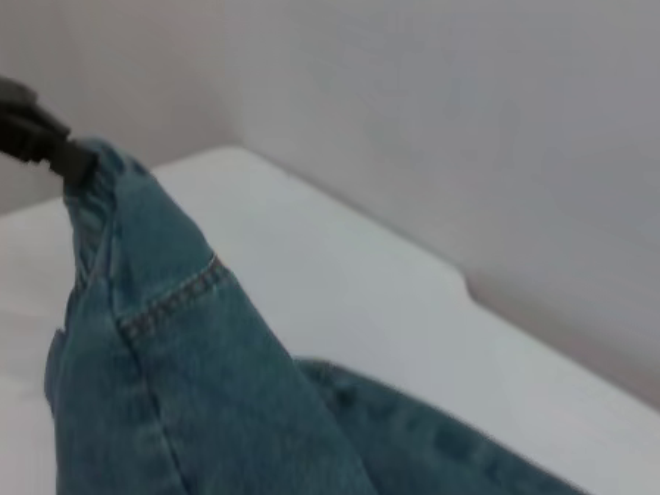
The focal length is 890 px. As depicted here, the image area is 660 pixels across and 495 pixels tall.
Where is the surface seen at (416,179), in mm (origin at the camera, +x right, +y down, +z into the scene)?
(69, -54, 707)

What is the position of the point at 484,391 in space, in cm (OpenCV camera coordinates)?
(10.0, 9.3, 57.2)

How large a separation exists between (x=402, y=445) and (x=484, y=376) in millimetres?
107

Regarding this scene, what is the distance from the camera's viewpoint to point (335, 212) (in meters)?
0.82

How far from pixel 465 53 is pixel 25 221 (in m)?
0.47

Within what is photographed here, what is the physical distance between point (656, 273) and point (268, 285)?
1.009 ft

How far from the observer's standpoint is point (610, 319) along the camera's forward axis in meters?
0.58

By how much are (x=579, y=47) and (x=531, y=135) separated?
0.08 meters

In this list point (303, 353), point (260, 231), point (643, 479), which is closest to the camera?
point (643, 479)

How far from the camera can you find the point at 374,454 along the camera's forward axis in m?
0.50

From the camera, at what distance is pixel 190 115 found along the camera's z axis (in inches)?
40.39

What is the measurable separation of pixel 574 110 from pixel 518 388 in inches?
7.11

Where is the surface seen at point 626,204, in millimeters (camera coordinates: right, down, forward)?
(180, -26, 531)

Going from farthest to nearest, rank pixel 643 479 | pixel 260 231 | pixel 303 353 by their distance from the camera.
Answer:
pixel 260 231 → pixel 303 353 → pixel 643 479

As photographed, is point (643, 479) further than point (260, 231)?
No

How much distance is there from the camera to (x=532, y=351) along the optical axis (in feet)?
1.98

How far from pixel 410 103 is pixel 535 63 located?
14.1 centimetres

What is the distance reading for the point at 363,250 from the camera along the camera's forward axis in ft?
2.46

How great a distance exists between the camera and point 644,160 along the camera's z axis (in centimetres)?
50.7

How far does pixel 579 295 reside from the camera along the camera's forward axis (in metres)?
0.60

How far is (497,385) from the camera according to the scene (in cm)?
57.5

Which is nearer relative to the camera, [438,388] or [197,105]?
[438,388]
